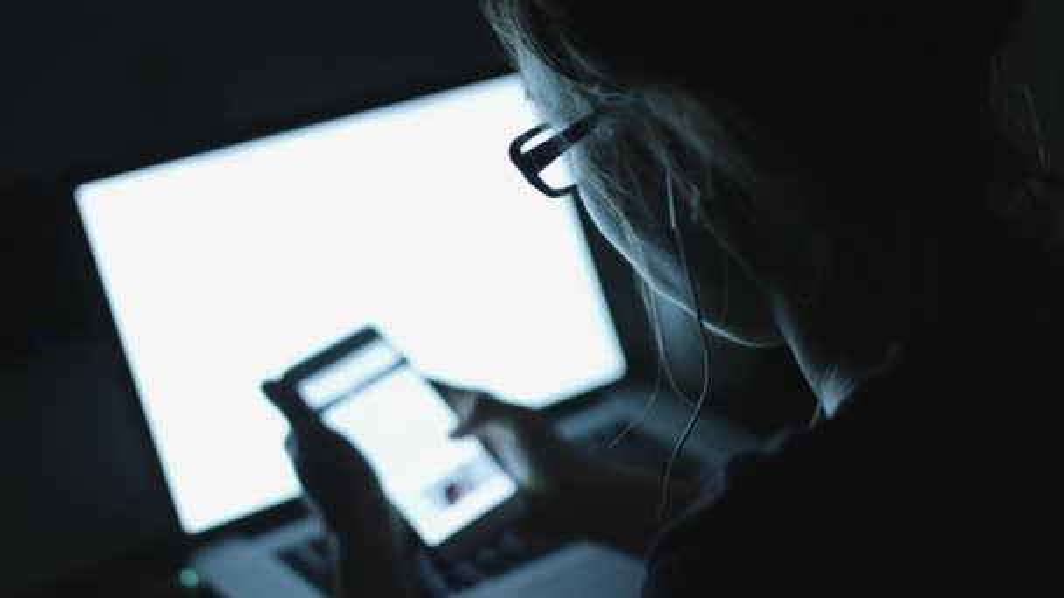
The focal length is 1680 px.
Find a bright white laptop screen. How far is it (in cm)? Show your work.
Pixel: (335, 275)
Opposite edges: (119, 333), (576, 222)
Apparent span = √((576 - 119)² + (333 - 222)²) = 470 px
Physical span ≈ 30.7 cm
Depth = focal length · physical span / apparent span = 1680 · 30.7 / 470 = 109.7 cm
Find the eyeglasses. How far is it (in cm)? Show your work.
Pixel: (548, 154)
Opposite edges: (529, 182), (594, 112)
Apparent span = √((594 - 529)² + (182 - 112)²) = 96 px
Physical span ≈ 4.9 cm
Depth = focal length · physical span / apparent span = 1680 · 4.9 / 96 = 85.8 cm
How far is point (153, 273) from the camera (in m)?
1.065
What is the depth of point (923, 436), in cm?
72.4
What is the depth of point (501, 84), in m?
1.155
